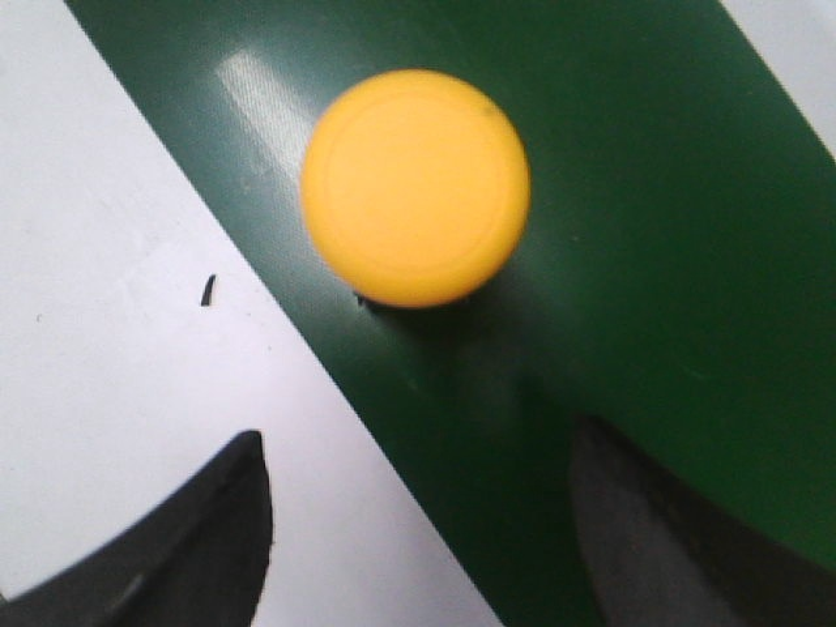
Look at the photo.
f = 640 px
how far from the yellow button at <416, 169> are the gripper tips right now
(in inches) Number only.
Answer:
2.4
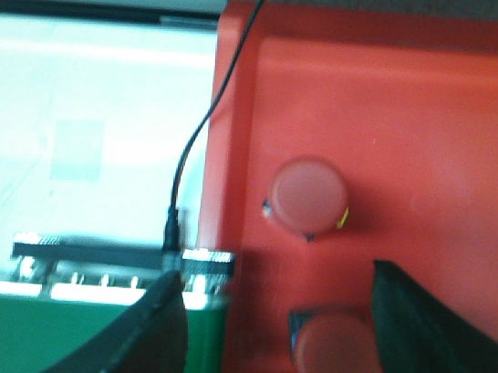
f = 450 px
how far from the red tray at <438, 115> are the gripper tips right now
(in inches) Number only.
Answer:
8.7
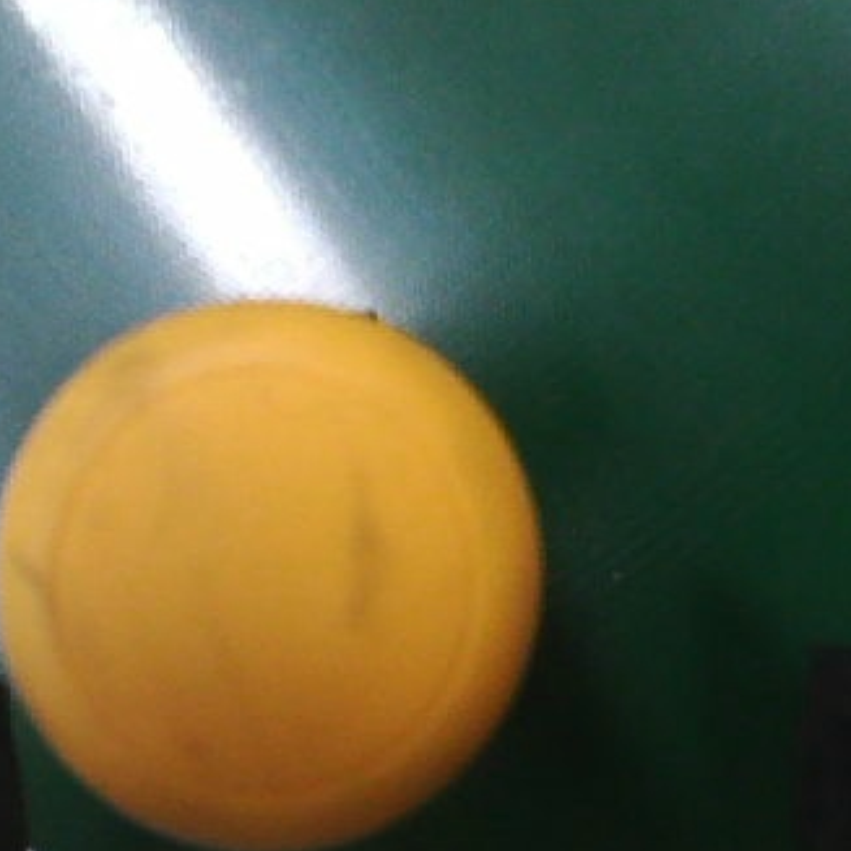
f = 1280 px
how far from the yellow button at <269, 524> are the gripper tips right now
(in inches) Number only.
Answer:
1.1
